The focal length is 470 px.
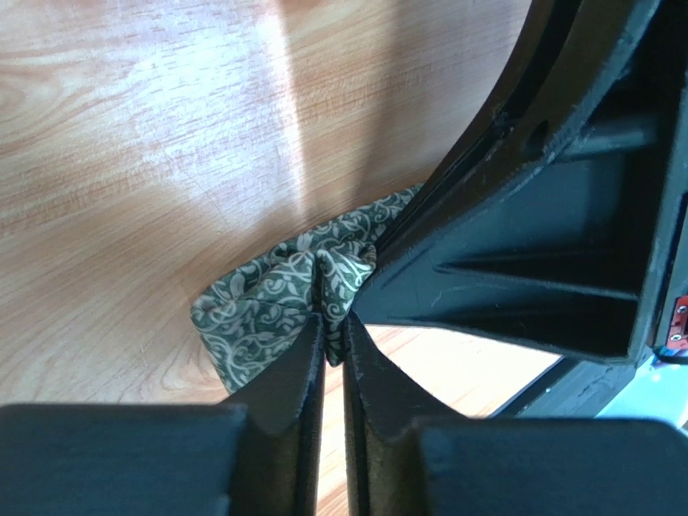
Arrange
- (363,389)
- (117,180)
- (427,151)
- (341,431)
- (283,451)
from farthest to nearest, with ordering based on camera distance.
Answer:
1. (341,431)
2. (427,151)
3. (117,180)
4. (363,389)
5. (283,451)

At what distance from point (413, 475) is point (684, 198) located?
0.084m

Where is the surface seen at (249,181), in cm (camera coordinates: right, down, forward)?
(-2.6, -2.1, 12.8)

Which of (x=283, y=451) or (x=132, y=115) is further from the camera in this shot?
(x=132, y=115)

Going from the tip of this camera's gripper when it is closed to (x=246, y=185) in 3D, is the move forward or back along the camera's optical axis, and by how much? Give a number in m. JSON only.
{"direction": "back", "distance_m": 0.021}

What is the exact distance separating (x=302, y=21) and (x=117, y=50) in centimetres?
4.5

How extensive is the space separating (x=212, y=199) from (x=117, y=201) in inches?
0.94

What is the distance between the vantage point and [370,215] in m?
0.157

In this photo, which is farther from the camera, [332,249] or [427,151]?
[427,151]

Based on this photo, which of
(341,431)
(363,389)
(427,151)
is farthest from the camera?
(341,431)

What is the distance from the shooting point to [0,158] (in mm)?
92

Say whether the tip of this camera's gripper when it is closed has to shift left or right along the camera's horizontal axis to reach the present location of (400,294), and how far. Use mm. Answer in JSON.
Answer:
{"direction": "right", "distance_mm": 20}

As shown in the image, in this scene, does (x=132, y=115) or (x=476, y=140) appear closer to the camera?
(x=132, y=115)

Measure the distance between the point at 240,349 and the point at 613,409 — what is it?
0.478m

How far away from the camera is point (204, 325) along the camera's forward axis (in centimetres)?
13.3

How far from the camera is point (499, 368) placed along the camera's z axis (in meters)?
0.283

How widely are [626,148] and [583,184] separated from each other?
0.017 metres

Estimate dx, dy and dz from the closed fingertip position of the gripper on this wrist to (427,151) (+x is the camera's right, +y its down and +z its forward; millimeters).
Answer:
(32, -58, 16)

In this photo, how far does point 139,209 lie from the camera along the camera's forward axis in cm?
11.3

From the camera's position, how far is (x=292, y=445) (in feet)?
0.227

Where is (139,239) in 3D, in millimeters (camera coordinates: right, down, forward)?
(-52, -5, 117)

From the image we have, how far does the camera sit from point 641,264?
10.5cm

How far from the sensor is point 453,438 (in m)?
0.036

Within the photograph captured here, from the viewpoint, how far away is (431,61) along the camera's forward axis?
148 mm

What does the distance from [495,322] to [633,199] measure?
51 millimetres

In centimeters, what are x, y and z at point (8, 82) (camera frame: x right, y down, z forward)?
(-6.5, -3.4, 8.8)

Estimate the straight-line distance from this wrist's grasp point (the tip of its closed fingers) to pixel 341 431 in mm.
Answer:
85
